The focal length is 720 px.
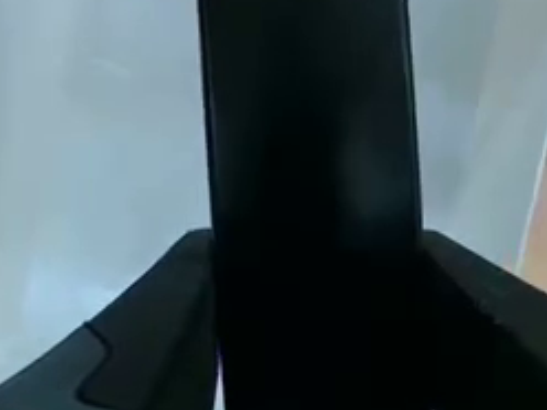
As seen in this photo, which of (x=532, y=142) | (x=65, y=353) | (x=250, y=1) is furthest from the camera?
(x=532, y=142)

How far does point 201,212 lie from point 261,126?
0.13 metres

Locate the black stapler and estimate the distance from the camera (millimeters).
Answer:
(301,87), 99 millimeters

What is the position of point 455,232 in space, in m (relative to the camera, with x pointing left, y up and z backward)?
(-0.056, -0.008, -0.226)

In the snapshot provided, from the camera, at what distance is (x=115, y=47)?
0.732 ft

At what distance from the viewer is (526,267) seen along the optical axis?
232 mm

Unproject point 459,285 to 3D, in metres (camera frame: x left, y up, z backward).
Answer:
(-0.023, -0.010, -0.089)

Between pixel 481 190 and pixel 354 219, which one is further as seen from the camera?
pixel 481 190

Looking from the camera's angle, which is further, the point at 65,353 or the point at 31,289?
the point at 31,289

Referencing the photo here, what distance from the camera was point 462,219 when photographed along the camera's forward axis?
0.739 feet

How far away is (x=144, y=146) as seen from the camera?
0.23 metres

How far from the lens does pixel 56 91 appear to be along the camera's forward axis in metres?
0.22

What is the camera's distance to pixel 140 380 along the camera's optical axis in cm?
6.5

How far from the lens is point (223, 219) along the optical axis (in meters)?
0.10

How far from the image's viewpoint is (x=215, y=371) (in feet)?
0.32

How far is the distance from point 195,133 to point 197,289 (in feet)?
0.47

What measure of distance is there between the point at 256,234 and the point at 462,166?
139 mm
